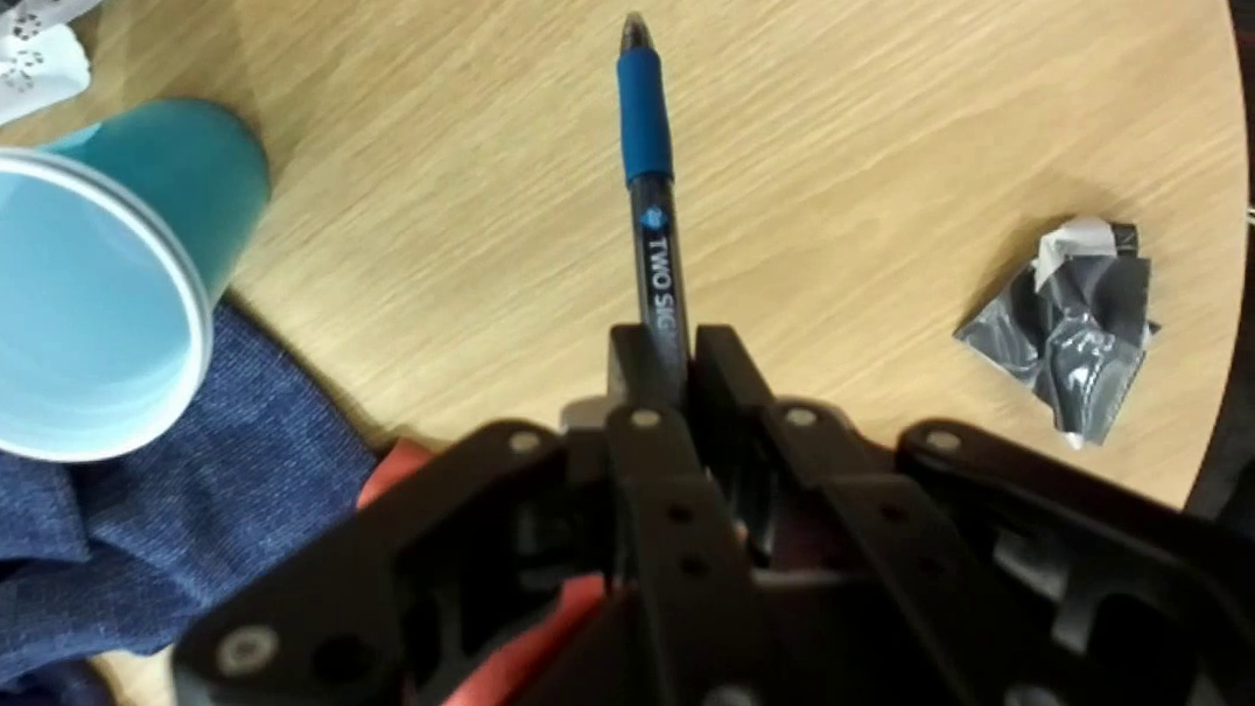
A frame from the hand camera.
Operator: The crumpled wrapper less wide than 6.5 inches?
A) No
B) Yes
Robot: B) Yes
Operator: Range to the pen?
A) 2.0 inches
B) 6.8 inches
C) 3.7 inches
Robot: B) 6.8 inches
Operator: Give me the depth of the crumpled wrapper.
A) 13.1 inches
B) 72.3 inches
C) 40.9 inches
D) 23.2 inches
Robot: A) 13.1 inches
